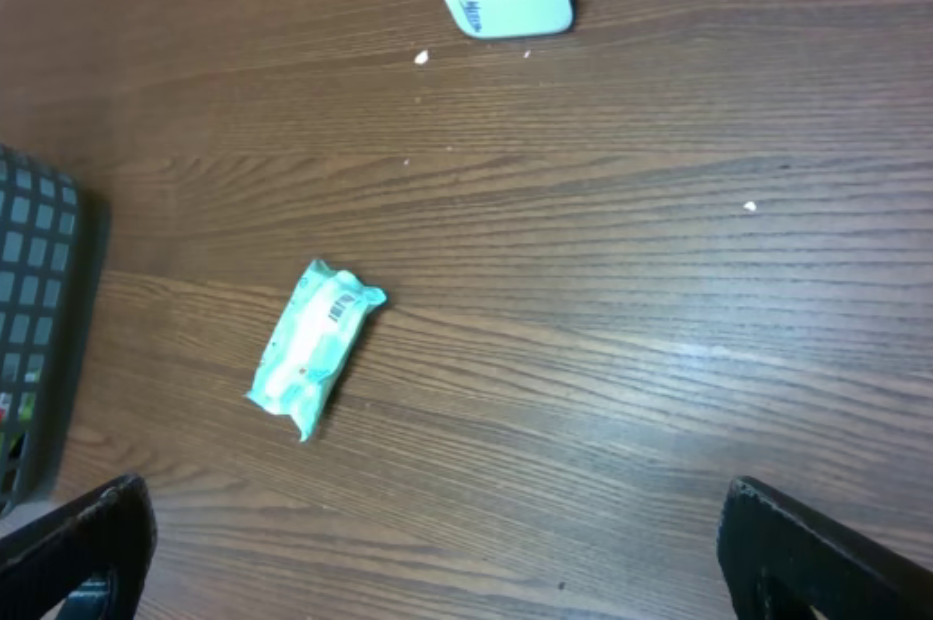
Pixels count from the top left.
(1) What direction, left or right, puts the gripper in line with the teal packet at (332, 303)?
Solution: left
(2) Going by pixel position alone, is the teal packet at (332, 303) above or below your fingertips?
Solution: above
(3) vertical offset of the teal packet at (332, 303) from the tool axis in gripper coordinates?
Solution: 0.120 m down
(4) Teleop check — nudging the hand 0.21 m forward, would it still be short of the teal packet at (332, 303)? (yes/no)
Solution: yes
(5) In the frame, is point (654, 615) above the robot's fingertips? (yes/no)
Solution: no
